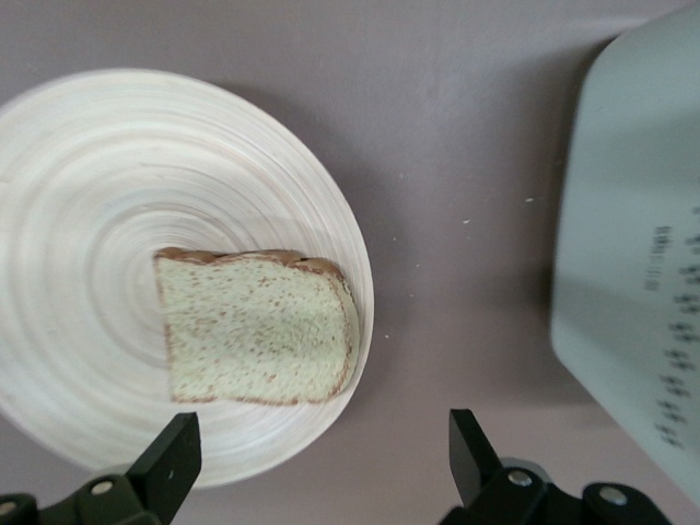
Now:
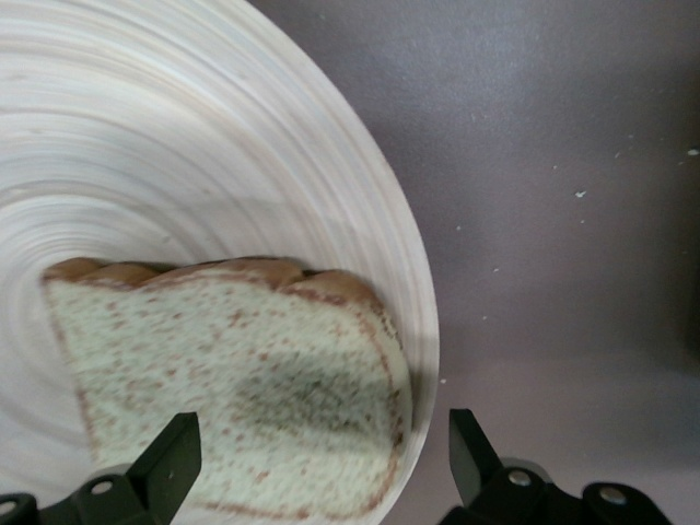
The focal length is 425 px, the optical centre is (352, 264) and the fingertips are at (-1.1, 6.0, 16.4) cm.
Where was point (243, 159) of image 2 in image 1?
[270, 194]
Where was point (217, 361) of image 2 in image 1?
[250, 306]
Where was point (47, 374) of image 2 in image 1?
[142, 318]
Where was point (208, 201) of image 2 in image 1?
[249, 217]
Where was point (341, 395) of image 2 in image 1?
[318, 326]
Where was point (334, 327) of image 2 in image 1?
[316, 286]
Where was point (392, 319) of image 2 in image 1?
[348, 285]
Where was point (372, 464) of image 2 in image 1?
[335, 366]
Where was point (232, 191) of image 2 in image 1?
[263, 212]
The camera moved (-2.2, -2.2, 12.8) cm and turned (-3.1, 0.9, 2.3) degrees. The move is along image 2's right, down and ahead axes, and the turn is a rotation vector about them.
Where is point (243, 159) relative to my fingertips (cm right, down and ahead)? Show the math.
Match in image 1: (270, 194)
Lens distortion: small
With the camera's turn undone = (270, 194) rotated by (3.1, -0.9, -2.3) degrees = (259, 173)
Shift in x = 259 - 243 = 16 px
Pixels from centre = 259 - 352 = -93 px
Depth = (focal length · move right - pixels from centre · move ahead) / shift = (425 · (-2.2) - (-93) · 12.8) / 16 = (-935 - (-1190.4)) / 16 = 255.4 / 16 = 16.0 cm
Right of the camera = (x - centre x) · depth / focal length = (243 - 352) · 16.0 / 425 = -4.1 cm
Down from the camera = (y - centre y) · depth / focal length = (159 - 264) · 16.0 / 425 = -4.0 cm
From the fingertips = (right, down, depth) - fingertips = (-4.1, -4.0, 16.0) - (-1.1, 6.0, 16.4) = (-3.0, -10.0, -0.4) cm
Is that point where the fingertips would close? no
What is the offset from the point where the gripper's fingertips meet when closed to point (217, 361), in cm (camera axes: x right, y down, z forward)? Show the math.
Match in image 1: (250, 306)
Lens distortion: small
With the camera's turn undone = (250, 306) rotated by (3.1, -0.9, -2.3) degrees = (245, 287)
Shift in y = 287 - 361 = -74 px
Pixels from centre = 287 - 264 = 23 px
Depth = (focal length · move down - pixels from centre · move ahead) / shift = (425 · (-2.2) - 23 · 12.8) / (-74) = (-935 - 294.4) / (-74) = -1229.4 / (-74) = 16.6 cm
Right of the camera = (x - centre x) · depth / focal length = (217 - 352) · 16.6 / 425 = -5.3 cm
Down from the camera = (y - centre y) · depth / focal length = (361 - 264) · 16.6 / 425 = 3.8 cm
From the fingertips = (right, down, depth) - fingertips = (-5.3, 3.8, 16.6) - (-1.1, 6.0, 16.4) = (-4.2, -2.2, 0.2) cm
Is that point where the fingertips would close? no
